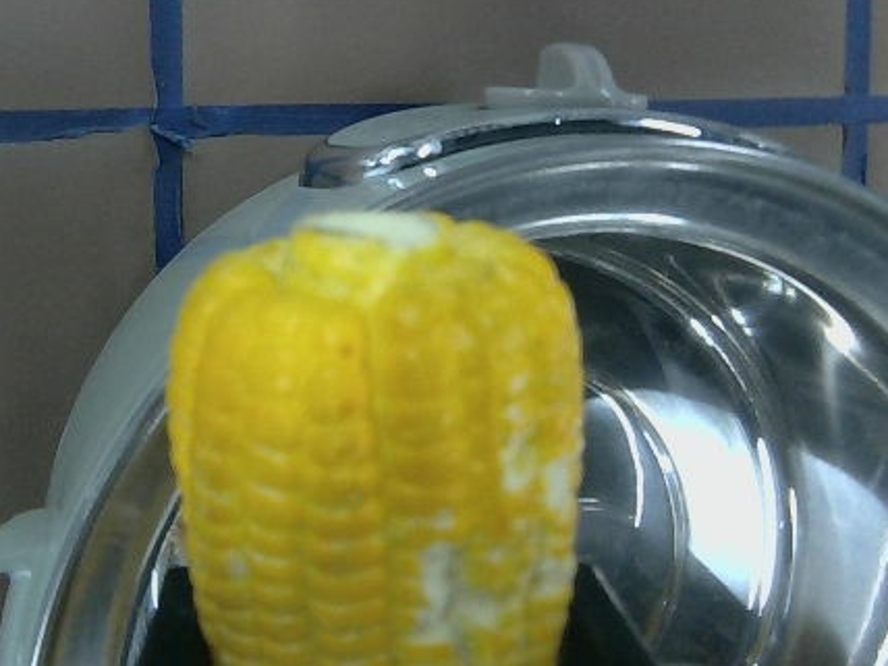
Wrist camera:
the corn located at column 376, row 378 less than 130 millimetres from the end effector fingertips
Yes.
